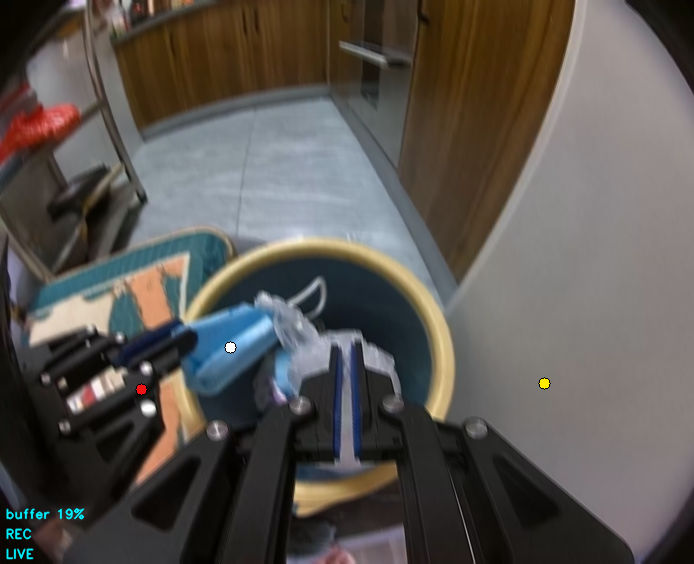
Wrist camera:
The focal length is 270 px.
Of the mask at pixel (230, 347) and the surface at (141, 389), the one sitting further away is the mask at pixel (230, 347).
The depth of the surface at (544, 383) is fifteen centimetres.
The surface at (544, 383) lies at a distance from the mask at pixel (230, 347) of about twenty-three centimetres.
